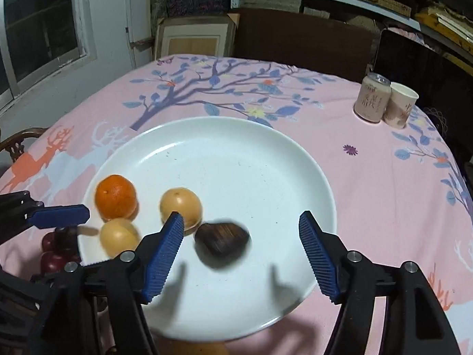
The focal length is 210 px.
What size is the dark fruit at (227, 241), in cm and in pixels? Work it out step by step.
Physical size ≈ 4.1 cm
Opposite edges: (201, 224), (242, 251)
Size in pixels = sqrt((242 - 201)^2 + (251 - 224)^2) = 49 px
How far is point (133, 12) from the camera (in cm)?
106.7
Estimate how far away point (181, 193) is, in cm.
18.0
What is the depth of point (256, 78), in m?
0.48
